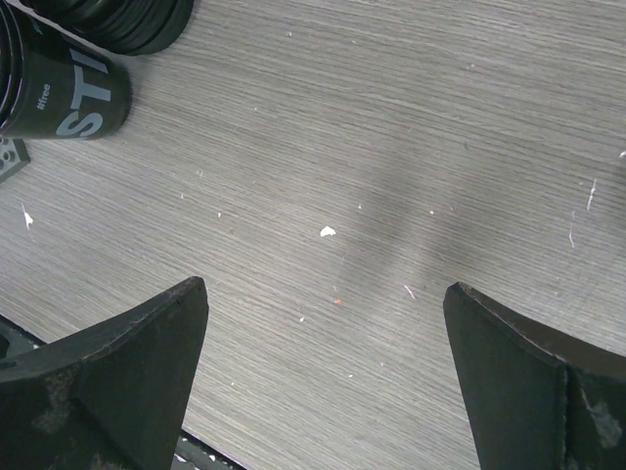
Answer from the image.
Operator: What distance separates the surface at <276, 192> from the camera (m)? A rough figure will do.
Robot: approx. 0.29 m
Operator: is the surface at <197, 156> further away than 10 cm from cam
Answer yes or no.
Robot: yes
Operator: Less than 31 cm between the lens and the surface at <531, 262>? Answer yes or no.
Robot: yes
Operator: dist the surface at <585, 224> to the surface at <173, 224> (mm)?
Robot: approx. 273 mm
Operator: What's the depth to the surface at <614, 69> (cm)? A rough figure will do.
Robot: approx. 21 cm
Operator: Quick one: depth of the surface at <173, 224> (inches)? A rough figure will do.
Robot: approx. 13 in
